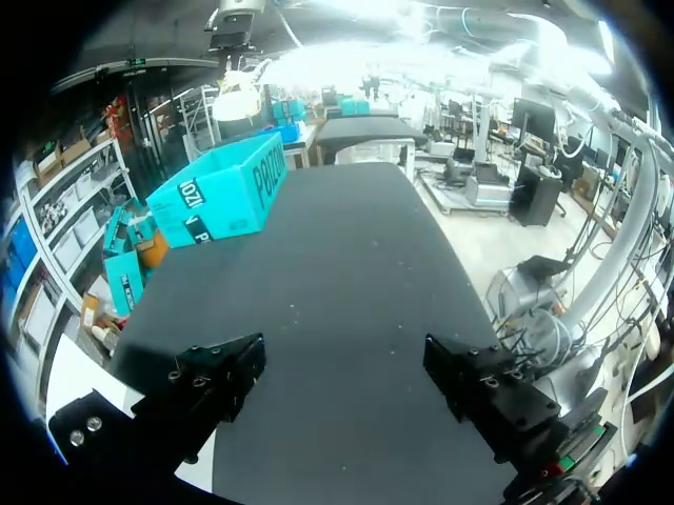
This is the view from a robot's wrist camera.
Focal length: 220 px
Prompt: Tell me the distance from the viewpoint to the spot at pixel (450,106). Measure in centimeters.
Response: roughly 268.7 cm

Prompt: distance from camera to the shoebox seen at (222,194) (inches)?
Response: roughly 15.3 in

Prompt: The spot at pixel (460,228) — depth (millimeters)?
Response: roughly 1625 mm

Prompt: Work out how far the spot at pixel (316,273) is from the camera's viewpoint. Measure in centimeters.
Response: roughly 36.1 cm

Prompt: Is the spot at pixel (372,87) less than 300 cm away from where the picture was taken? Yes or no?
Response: yes

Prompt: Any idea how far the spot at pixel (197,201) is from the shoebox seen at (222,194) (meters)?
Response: roughly 0.068 m

